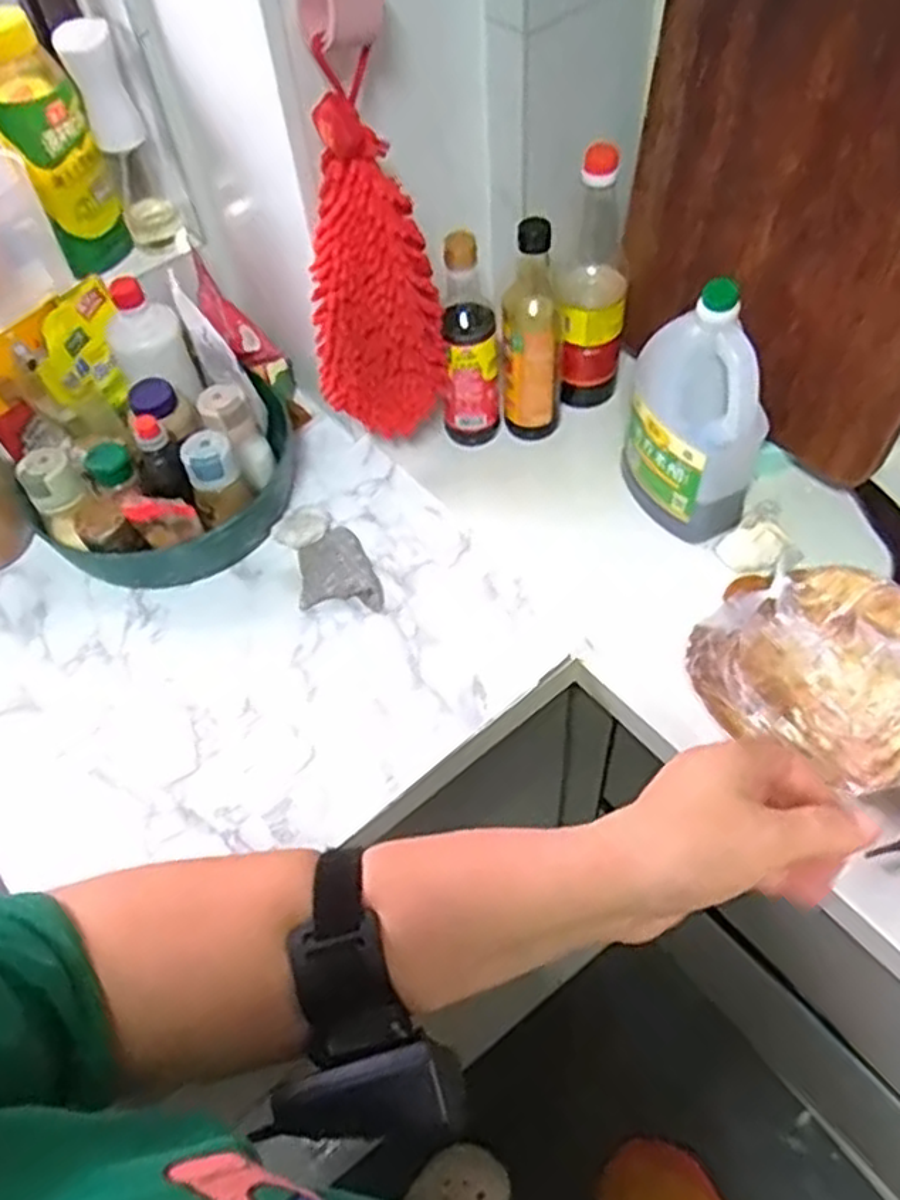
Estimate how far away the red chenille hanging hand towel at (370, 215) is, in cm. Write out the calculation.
Opposite edges: (365, 47), (405, 438)
Real size ≈ 35.9 cm
Size in the image = √((405 − 365)² + (438 − 47)²) = 393 px
Focal length ≈ 870 px
Distance from the camera = focal length × real size ÷ size in the image = 870 × 35.9 ÷ 393 = 79.5 cm
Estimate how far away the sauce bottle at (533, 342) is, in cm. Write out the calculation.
Opposite edges: (530, 216), (530, 440)
Real size ≈ 22.8 cm
Size in the image = 440 − 216 = 224 px
Distance from the camera = focal length × real size ÷ size in the image = 870 × 22.8 ÷ 224 = 88.6 cm
